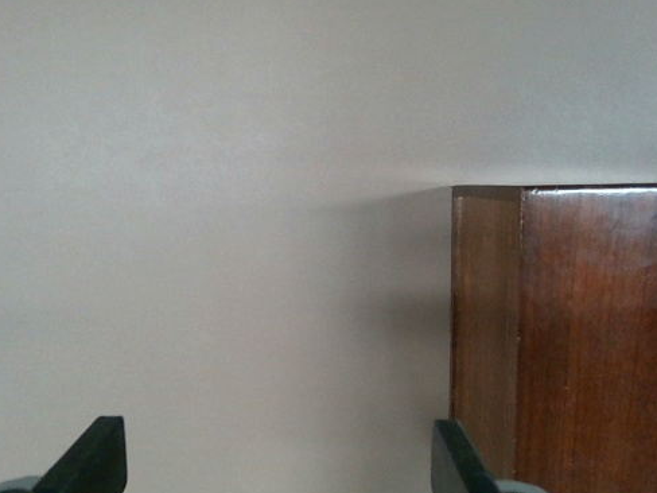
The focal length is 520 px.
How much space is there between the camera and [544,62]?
1.909 ft

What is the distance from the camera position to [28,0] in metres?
0.574

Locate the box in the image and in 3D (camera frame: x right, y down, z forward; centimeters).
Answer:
(603, 350), at (20.8, 7.9, 39.8)

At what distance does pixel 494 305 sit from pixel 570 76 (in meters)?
0.299

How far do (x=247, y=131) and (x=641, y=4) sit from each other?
45.3 cm

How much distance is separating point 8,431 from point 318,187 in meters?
0.487

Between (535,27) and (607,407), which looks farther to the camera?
(535,27)

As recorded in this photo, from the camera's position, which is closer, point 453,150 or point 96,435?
point 96,435

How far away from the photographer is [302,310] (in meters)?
0.612

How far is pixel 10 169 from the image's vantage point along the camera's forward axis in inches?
23.40

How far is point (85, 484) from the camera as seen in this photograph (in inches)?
4.80

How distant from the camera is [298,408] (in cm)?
62.5

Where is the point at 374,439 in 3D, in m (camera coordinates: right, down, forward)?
(0.056, 0.233, 0.629)

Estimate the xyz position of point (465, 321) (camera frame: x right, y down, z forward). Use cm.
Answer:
(14.3, 7.8, 55.2)

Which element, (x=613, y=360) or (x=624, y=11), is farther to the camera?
(x=624, y=11)

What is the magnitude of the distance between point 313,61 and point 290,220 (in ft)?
0.588

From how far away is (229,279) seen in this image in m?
0.609

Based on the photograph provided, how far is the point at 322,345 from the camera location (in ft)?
2.024
